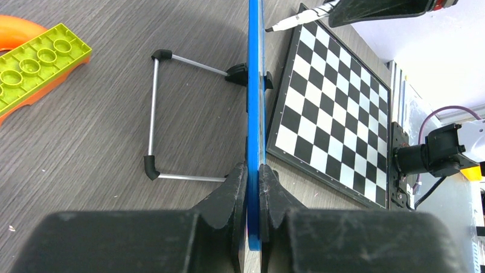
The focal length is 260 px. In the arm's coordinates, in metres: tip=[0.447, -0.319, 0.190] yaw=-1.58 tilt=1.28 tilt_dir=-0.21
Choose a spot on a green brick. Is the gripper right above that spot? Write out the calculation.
Green brick: pixel (36, 63)
Spot straight below the gripper: (164, 198)
Error right in the image ≈ -0.129 m
Error up in the image ≈ 0.097 m
Image right, in the arm's axes = (cos(yaw), sin(yaw)) = (cos(-1.58), sin(-1.58)) = (-0.009, -1.000)
Image up, in the arm's axes = (-sin(yaw), cos(yaw)) = (1.000, -0.009)
Move = error right × image right + error up × image up = -0.129 × (-0.009, -1.000) + 0.097 × (1.000, -0.009) = (0.098, 0.128) m
New position = tip + move = (0.447, -0.319) + (0.098, 0.128) = (0.545, -0.191) m
Length of the move = √(0.098² + 0.128²) = 0.161 m
Lined up (within 0.02 m)? 0.161 ≥ 0.02, so no
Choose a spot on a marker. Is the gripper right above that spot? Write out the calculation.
Marker: pixel (313, 14)
Spot straight below the gripper: (164, 198)
Error right in the image ≈ 0.057 m
Error up in the image ≈ 0.139 m
Image right, in the arm's axes = (cos(yaw), sin(yaw)) = (cos(-1.58), sin(-1.58)) = (-0.009, -1.000)
Image up, in the arm's axes = (-sin(yaw), cos(yaw)) = (1.000, -0.009)
Move = error right × image right + error up × image up = 0.057 × (-0.009, -1.000) + 0.139 × (1.000, -0.009) = (0.138, -0.058) m
New position = tip + move = (0.447, -0.319) + (0.138, -0.058) = (0.585, -0.377) m
Length of the move = √(0.138² + (-0.058)²) = 0.150 m
Lined up (within 0.02 m)? 0.150 ≥ 0.02, so no
